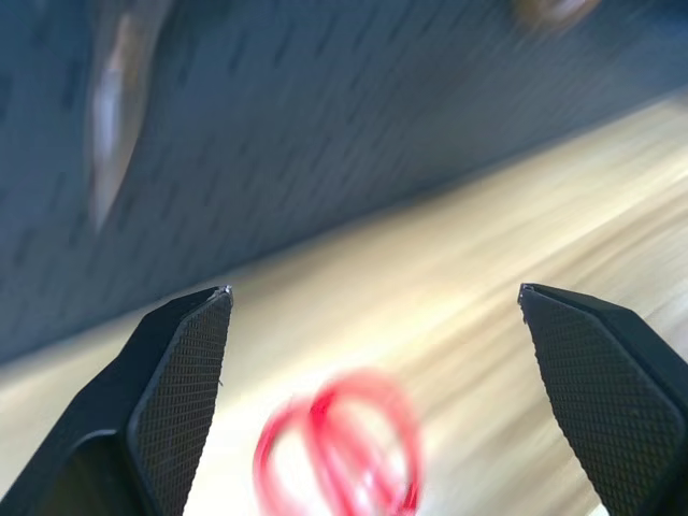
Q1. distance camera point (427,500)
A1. Approx. 210 millimeters.

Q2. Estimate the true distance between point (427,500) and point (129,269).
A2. Approx. 213 millimeters.

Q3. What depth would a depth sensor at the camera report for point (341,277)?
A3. Approx. 297 millimeters.

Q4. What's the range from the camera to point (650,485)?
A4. Approx. 62 millimeters.

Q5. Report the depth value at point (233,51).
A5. Approx. 188 millimeters.

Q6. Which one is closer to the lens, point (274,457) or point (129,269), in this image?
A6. Point (274,457).

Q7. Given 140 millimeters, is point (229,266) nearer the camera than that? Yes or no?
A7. No.

